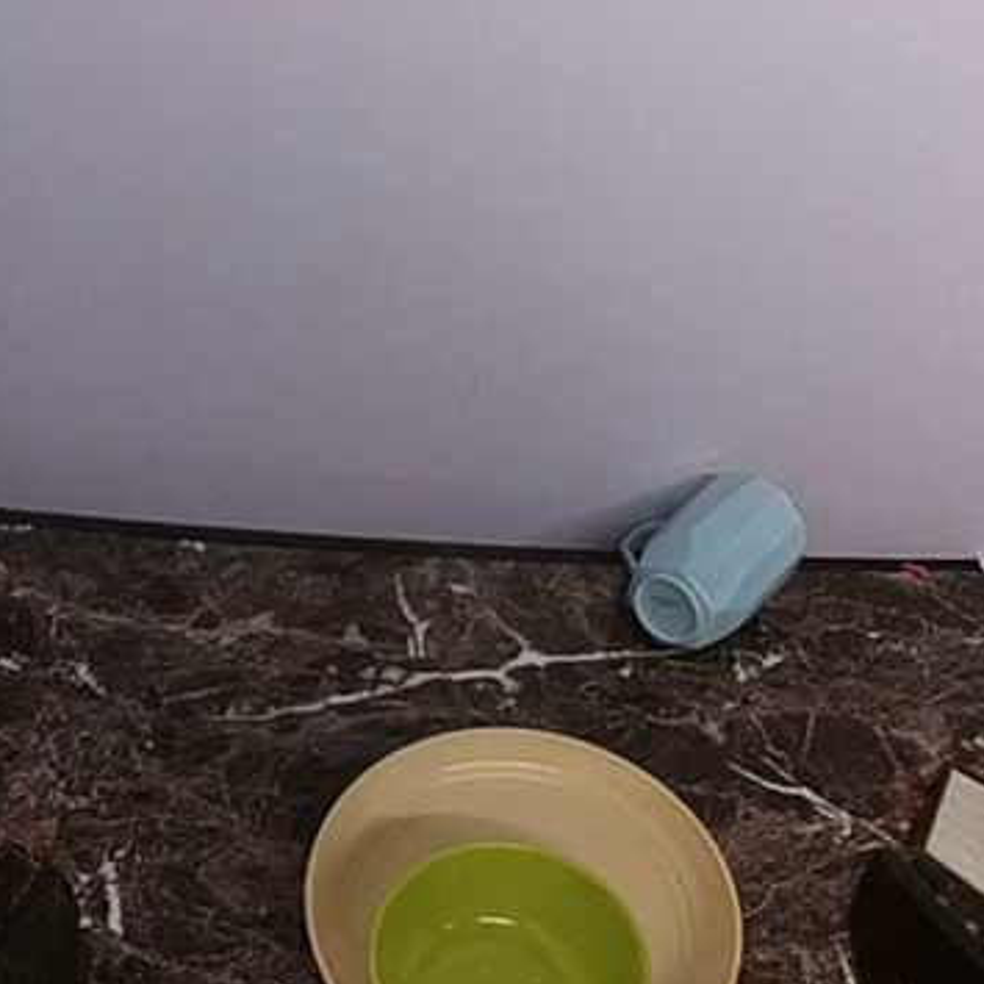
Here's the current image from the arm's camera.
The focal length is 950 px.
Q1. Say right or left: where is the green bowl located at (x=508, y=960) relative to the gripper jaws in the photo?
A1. right

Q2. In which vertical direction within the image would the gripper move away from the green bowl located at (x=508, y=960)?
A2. up

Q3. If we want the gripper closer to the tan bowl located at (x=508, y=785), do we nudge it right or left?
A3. right

